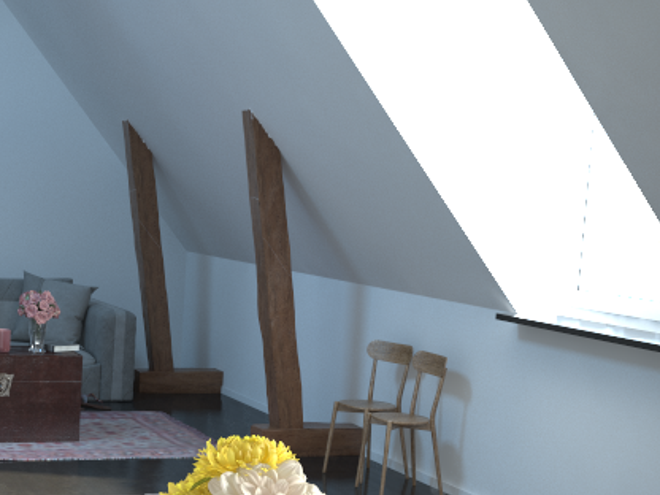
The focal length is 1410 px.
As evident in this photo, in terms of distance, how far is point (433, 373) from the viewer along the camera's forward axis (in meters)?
7.02

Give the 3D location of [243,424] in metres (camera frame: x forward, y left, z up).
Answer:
(8.68, 0.53, -1.09)

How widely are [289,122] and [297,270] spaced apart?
69.7 inches

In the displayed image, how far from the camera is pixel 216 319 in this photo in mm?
10095

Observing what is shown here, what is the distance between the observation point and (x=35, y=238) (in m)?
10.2

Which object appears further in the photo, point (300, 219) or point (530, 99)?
point (300, 219)

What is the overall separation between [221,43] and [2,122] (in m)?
3.36

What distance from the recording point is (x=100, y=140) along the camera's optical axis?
34.1ft

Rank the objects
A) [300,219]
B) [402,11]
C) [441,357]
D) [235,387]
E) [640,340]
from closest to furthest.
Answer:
[640,340], [402,11], [441,357], [300,219], [235,387]

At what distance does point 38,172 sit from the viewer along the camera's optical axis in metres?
10.2

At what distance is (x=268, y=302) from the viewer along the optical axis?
764 cm

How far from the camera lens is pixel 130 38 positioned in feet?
27.3

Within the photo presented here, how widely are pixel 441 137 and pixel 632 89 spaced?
173 centimetres

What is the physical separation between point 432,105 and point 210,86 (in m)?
1.85

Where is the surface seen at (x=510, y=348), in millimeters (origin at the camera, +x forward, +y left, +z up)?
(6643, -826, -471)

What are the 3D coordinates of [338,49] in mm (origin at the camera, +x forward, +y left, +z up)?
(6201, -30, 844)

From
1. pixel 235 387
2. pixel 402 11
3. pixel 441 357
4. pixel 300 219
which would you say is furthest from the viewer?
pixel 235 387

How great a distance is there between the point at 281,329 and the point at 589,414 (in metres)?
2.12

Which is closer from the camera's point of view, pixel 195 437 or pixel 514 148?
pixel 514 148

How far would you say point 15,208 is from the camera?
399 inches

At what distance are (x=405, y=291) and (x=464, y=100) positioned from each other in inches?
57.4

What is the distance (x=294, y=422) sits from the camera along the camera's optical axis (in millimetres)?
7754

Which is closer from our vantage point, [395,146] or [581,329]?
[581,329]
